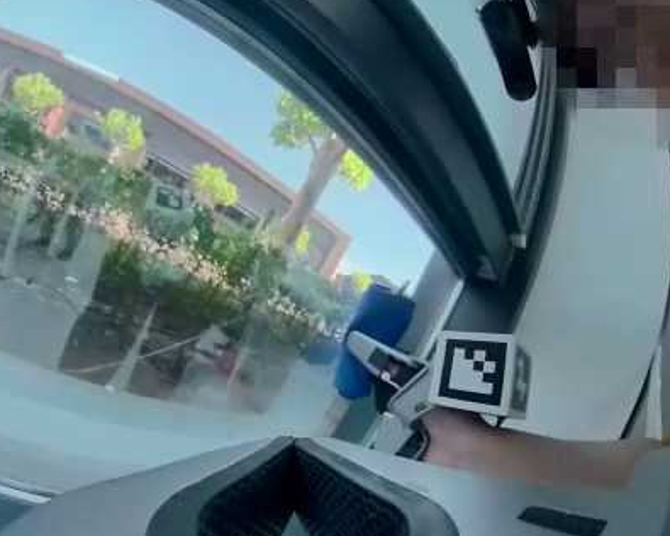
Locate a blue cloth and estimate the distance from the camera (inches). x=353, y=367, 12 inches
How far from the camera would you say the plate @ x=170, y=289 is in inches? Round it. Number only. Not in view
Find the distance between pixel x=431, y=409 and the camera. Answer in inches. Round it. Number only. 8
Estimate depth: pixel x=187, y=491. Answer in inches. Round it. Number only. 2
